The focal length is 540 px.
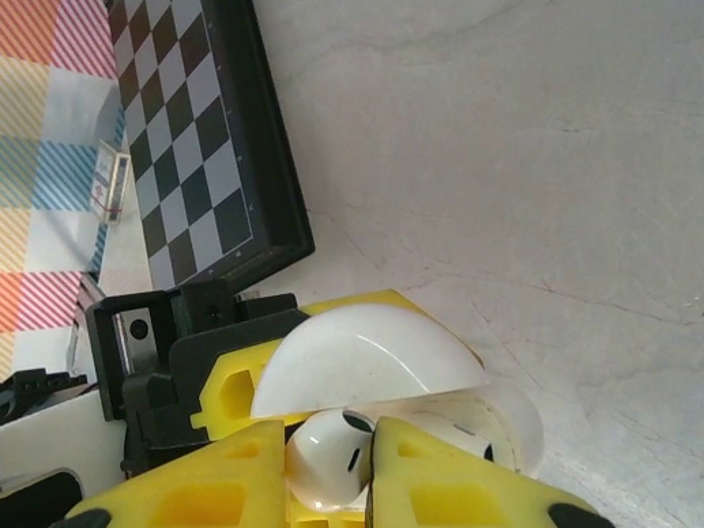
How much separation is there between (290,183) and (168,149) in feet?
0.450

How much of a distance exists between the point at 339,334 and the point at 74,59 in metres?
0.653

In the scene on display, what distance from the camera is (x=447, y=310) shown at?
319mm

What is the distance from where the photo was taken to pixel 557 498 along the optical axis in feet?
0.220

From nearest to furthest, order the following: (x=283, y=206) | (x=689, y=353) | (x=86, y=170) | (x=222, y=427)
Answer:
(x=222, y=427)
(x=689, y=353)
(x=283, y=206)
(x=86, y=170)

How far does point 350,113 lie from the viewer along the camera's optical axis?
0.369 metres

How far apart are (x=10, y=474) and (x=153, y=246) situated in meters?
0.388

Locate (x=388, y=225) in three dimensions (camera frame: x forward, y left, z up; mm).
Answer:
(348, -23, 25)

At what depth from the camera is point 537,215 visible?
0.281 meters

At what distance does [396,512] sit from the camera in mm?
63

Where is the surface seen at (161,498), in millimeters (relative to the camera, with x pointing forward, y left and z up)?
(67, 24, -30)

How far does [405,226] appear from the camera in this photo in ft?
1.113

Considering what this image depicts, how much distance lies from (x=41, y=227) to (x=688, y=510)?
0.692 metres

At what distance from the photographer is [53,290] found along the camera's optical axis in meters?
0.694

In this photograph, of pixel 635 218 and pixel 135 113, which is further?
pixel 135 113

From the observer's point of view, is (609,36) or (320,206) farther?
(320,206)

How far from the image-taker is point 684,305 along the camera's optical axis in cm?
23.8

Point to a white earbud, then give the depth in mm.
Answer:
[328, 456], 85 mm
